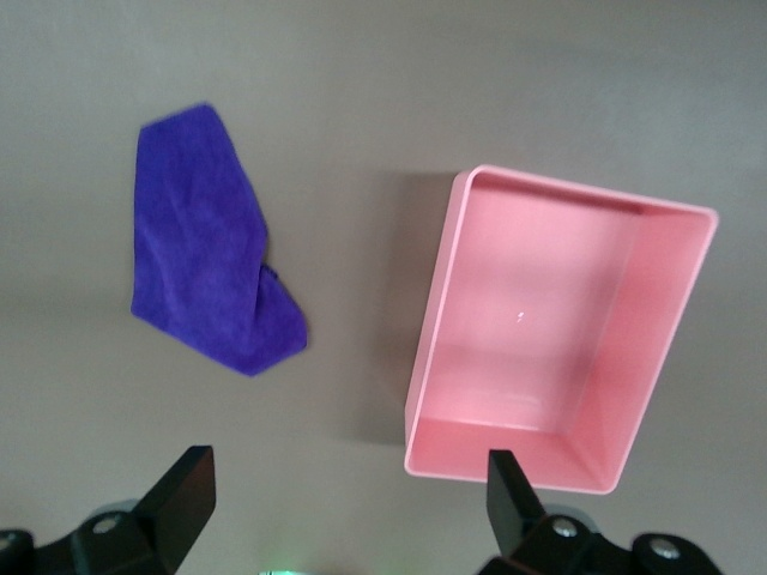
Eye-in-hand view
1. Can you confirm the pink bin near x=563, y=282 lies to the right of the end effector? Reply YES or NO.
YES
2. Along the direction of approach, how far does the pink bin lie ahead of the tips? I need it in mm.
370 mm
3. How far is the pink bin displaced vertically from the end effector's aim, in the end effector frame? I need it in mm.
25 mm up
